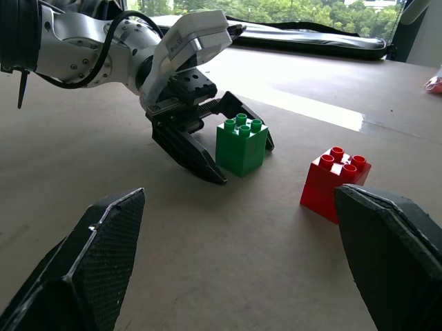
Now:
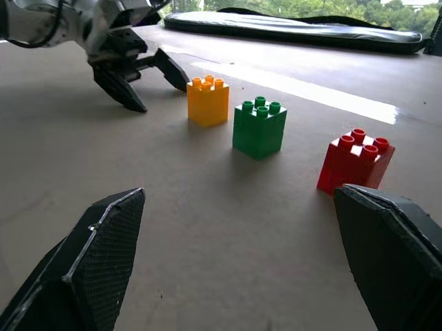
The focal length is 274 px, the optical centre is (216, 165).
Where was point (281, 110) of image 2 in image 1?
[262, 128]
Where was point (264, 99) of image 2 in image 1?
[245, 117]
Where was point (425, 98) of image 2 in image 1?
[392, 105]
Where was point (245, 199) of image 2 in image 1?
[232, 219]
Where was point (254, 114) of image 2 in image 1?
[236, 132]
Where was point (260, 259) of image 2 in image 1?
[251, 282]
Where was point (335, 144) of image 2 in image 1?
[316, 163]
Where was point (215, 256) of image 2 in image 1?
[208, 283]
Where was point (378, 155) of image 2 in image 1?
[357, 173]
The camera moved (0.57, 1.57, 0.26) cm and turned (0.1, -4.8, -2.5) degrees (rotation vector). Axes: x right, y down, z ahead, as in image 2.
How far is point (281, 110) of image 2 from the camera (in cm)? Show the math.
In image 1: (262, 128)
Lens distortion: small
Without the rotation = (262, 128) rotated by (-0.1, 4.8, 2.5) degrees = (288, 130)
Disparity in y = 130 − 110 = 20 px
Pixels from centre = 130 − 165 = -35 px
Depth = (focal length × move down − pixels from centre × move ahead) ÷ disparity = (274 × 1.57 − (-35) × 0.26) ÷ 20 = (430.18 − (-9.1)) ÷ 20 = 439.28 ÷ 20 = 22.0 cm
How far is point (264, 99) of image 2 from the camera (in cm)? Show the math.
In image 1: (245, 117)
Lens distortion: small
Without the rotation = (245, 117) rotated by (-0.1, 4.8, 2.5) degrees = (271, 119)
Disparity in y = 119 − 99 = 20 px
Pixels from centre = 119 − 165 = -46 px
Depth = (focal length × move down − pixels from centre × move ahead) ÷ disparity = (274 × 1.57 − (-46) × 0.26) ÷ 20 = (430.18 − (-11.96)) ÷ 20 = 442.14 ÷ 20 = 22.1 cm
